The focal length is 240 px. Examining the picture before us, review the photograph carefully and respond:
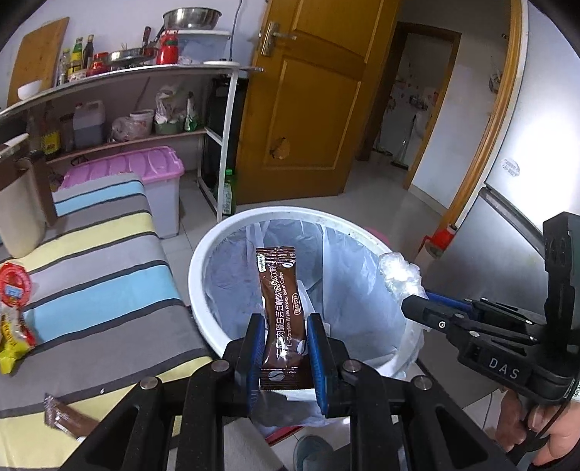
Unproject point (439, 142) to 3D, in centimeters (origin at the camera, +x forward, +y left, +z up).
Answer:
(187.3, -145.7, 95.9)

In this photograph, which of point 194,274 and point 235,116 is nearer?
point 194,274

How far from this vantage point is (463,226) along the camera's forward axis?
0.538m

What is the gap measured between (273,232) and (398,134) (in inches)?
133.85

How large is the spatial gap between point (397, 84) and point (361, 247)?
3168mm

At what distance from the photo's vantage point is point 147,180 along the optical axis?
713mm

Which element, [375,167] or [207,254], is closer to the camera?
[207,254]

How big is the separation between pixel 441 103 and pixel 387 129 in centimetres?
110.2

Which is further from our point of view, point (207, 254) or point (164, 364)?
point (207, 254)

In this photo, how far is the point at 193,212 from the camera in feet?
3.781

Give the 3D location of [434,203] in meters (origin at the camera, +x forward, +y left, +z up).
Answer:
(2.094, -1.478, 0.362)

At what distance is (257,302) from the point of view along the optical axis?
1.107 ft

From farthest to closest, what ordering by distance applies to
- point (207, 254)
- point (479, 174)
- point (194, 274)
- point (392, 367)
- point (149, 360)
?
point (479, 174) > point (207, 254) > point (194, 274) > point (392, 367) > point (149, 360)

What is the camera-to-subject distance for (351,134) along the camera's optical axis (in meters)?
1.373

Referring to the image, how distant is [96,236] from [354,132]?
147.6cm

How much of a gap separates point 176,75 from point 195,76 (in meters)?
0.205

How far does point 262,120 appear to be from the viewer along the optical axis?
41.23 inches

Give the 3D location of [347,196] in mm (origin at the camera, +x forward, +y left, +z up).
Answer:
(1721, -425, 293)

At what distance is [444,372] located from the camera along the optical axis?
0.642 m

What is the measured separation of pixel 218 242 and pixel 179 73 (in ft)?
2.685

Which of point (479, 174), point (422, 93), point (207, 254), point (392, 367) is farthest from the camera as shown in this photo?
point (422, 93)

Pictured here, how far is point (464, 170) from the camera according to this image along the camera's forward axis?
1.748m

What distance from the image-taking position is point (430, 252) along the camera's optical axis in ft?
2.902
